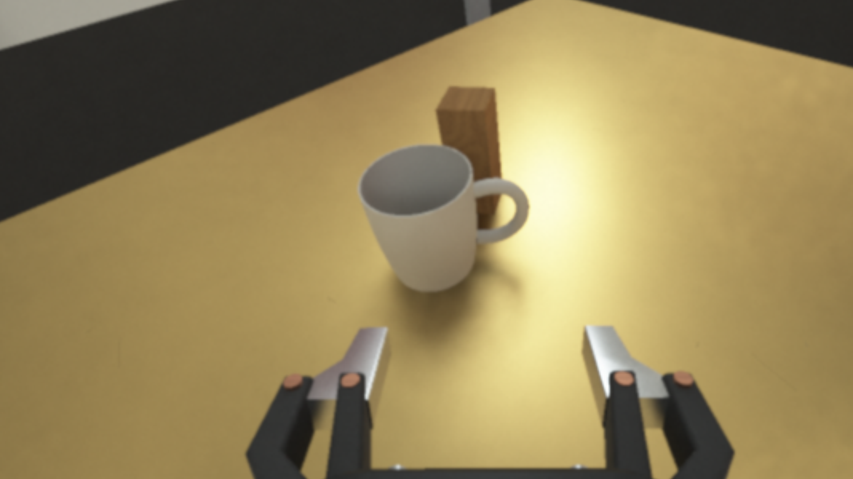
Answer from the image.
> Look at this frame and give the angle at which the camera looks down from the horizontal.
45 degrees
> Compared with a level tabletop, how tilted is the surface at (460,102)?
2 degrees
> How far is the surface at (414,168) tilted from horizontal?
89 degrees
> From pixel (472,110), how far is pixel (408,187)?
0.074 m
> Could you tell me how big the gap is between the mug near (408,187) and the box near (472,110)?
0.016 m
